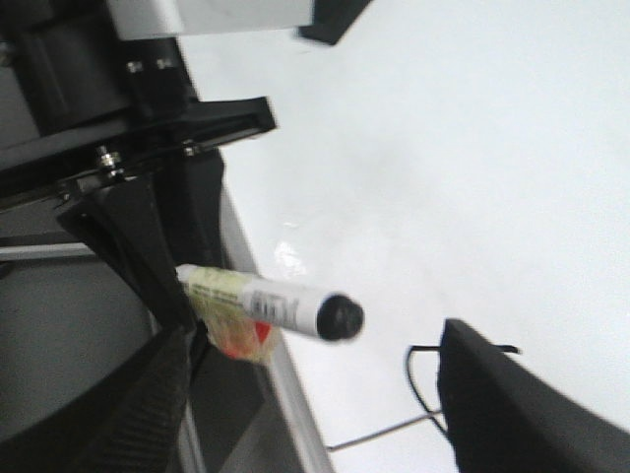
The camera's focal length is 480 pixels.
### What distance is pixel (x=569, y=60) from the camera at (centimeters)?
38.4cm

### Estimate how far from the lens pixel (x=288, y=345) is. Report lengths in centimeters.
35.8cm

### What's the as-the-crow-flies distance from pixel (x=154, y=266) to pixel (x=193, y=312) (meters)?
0.026m

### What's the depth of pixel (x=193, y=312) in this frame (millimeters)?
199mm

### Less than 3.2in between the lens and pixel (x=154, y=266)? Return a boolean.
false

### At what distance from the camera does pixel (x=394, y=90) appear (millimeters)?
436mm

